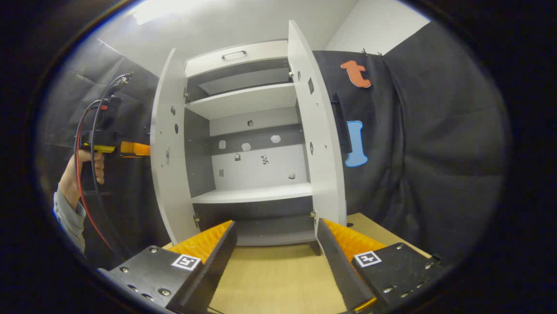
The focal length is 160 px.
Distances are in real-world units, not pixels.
- the point at column 198, row 199 distance from the point at column 244, row 116: 535 mm
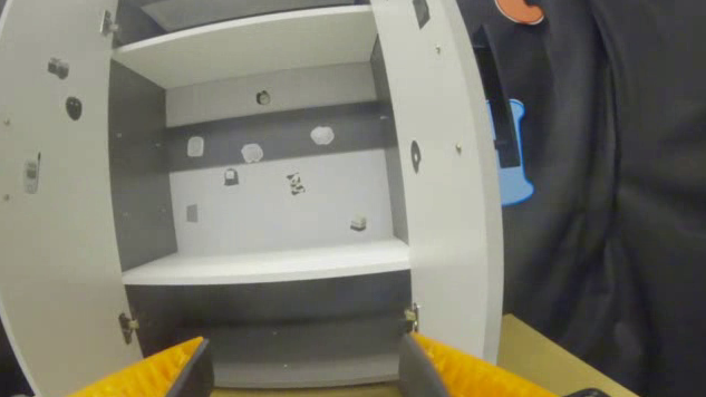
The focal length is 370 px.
- the point at column 144, row 229 distance from the point at column 348, row 290: 500 mm
